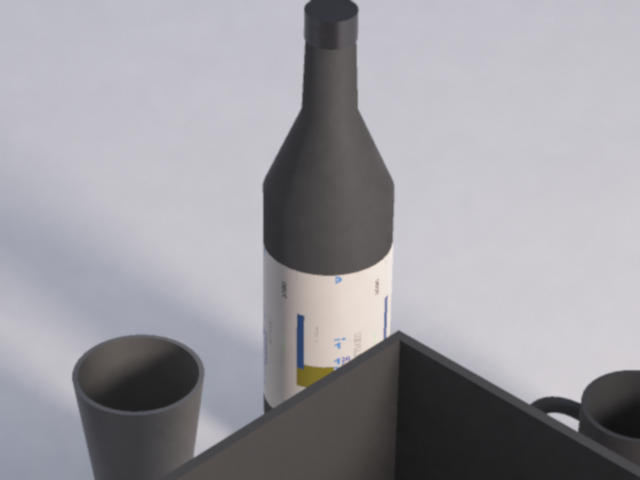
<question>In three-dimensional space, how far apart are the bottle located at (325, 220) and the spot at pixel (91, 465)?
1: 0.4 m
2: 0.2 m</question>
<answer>2: 0.2 m</answer>
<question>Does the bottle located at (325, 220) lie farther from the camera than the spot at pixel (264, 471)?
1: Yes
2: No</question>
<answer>1: Yes</answer>
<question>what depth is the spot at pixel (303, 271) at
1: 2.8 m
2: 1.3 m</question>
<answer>2: 1.3 m</answer>
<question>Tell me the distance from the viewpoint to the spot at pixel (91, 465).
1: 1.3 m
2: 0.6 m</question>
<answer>1: 1.3 m</answer>
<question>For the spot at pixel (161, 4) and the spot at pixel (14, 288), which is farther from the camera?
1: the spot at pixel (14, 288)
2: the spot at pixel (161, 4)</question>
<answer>2: the spot at pixel (161, 4)</answer>
